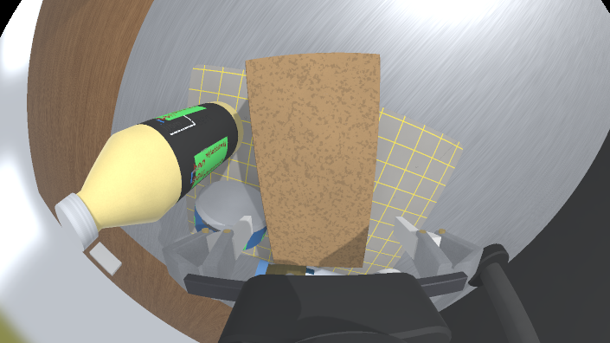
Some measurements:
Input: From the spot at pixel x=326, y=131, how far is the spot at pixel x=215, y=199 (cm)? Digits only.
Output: 13.4
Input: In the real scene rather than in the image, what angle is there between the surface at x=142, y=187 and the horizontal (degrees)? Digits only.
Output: 61
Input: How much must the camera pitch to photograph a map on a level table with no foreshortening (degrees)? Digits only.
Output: 24
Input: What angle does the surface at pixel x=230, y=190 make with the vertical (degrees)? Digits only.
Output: 0
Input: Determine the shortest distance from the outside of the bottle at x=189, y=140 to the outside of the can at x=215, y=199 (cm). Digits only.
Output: 1.8
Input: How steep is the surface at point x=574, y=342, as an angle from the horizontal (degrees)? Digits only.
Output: 90
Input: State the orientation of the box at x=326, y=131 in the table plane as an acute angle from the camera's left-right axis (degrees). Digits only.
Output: 87
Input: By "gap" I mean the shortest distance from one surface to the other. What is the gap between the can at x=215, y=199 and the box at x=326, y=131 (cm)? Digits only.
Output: 0.4
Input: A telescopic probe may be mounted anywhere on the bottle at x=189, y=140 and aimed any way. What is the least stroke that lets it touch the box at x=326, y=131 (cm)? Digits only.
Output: 3.7
